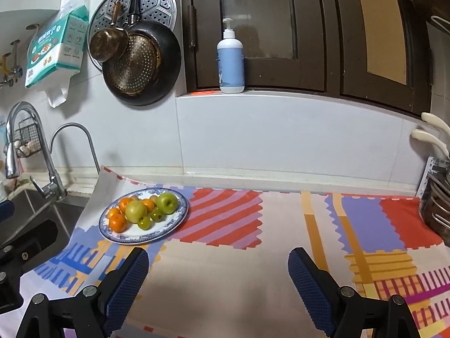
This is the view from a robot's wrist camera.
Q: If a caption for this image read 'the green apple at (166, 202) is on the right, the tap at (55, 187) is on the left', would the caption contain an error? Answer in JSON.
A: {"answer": "no"}
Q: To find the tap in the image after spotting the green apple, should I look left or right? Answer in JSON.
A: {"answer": "left"}
